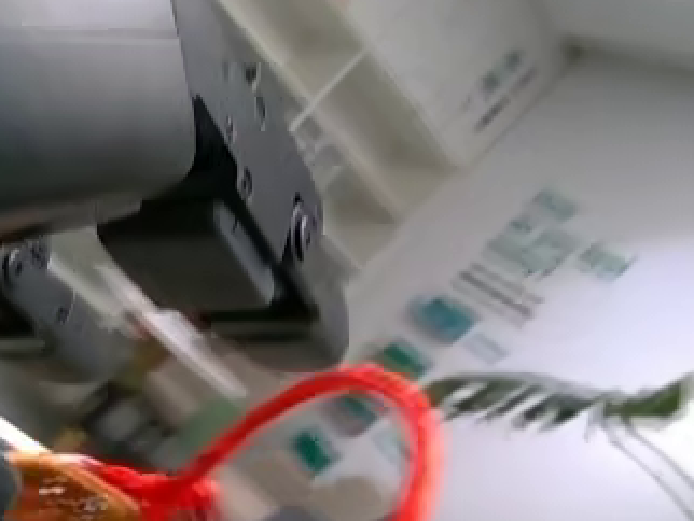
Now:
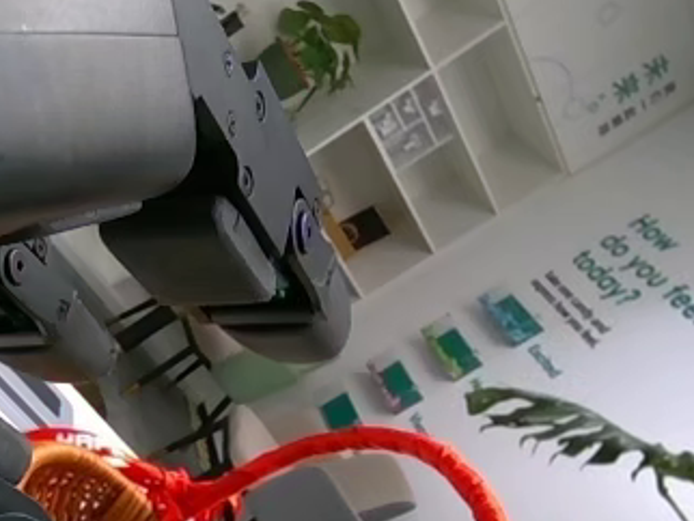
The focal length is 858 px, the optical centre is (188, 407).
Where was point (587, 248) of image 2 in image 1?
[498, 233]
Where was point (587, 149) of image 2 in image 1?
[471, 145]
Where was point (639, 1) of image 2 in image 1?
[479, 3]
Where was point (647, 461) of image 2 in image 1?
[608, 408]
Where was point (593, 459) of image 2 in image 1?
[555, 420]
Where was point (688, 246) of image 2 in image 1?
[589, 210]
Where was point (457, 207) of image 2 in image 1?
[366, 225]
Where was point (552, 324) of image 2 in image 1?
[486, 310]
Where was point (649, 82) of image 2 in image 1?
[511, 72]
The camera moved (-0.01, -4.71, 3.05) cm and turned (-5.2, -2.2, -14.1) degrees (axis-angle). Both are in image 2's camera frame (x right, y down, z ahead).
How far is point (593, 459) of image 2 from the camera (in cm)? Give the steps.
In image 1: (555, 420)
Lens distortion: small
Without the rotation = (555, 420) rotated by (5.2, 2.2, 14.1) degrees = (589, 437)
Parallax in y = 437 - 459 = -22 px
Pixels from centre = 437 - 407 = 30 px
Depth = (focal length · move down - pixels from centre · move ahead) / parallax = (858 · (-4.71) - 30 · 3.05) / (-22) = (-4041.18 - 91.5) / (-22) = -4132.68 / (-22) = 187.8 cm
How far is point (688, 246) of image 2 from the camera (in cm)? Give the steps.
In image 1: (589, 210)
Lens distortion: small
Without the rotation = (589, 210) rotated by (5.2, 2.2, 14.1) degrees = (686, 235)
Parallax in y = 235 - 246 = -11 px
Pixels from centre = 235 - 407 = -172 px
Depth = (focal length · move down - pixels from centre · move ahead) / parallax = (858 · (-4.71) - (-172) · 3.05) / (-11) = (-4041.18 - (-524.6)) / (-11) = -3516.58 / (-11) = 319.7 cm
